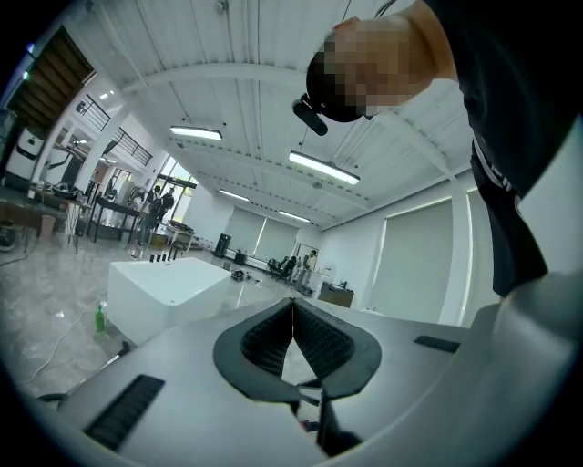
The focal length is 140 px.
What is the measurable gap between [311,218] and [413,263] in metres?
3.482

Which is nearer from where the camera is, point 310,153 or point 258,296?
point 310,153

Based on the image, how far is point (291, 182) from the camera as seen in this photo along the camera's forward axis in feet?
11.398

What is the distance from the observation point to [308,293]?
14.778 ft

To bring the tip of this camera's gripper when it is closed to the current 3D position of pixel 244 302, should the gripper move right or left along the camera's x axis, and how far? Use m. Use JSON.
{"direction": "left", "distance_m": 0.916}

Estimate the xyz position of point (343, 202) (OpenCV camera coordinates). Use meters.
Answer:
(1.452, -0.814, 3.630)

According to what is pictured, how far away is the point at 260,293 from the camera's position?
10.701ft

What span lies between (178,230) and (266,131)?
142.99 inches

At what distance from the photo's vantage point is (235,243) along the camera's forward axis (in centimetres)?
502.2

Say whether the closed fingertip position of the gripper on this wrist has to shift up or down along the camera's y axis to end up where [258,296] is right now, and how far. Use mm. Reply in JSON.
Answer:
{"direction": "down", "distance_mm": 1445}

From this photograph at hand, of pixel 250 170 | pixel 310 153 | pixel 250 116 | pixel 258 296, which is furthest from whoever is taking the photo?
pixel 250 170

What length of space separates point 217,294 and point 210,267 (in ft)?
1.757

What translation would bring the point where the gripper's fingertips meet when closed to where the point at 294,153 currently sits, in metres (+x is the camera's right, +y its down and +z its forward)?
(0.044, -1.251, 1.823)

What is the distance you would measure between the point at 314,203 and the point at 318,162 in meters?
2.409

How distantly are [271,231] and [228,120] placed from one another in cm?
378.9

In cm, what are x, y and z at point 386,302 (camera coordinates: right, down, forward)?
(174.0, 127.8, 206.8)

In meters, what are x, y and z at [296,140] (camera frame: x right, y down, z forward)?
(0.088, -1.528, 2.059)

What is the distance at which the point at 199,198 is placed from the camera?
483.7cm

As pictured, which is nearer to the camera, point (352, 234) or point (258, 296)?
point (258, 296)

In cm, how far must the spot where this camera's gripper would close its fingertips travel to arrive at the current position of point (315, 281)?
483.7

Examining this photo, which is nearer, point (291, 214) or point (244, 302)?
point (244, 302)

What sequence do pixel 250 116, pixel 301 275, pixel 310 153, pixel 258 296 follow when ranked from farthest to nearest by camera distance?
pixel 301 275 > pixel 258 296 > pixel 310 153 > pixel 250 116

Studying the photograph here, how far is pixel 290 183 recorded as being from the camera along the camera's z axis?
140.09 inches

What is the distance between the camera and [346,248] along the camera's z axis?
3921 mm

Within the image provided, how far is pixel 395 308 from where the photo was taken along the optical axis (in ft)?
6.017

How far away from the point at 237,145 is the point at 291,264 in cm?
404.4

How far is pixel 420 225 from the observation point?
1.880 meters
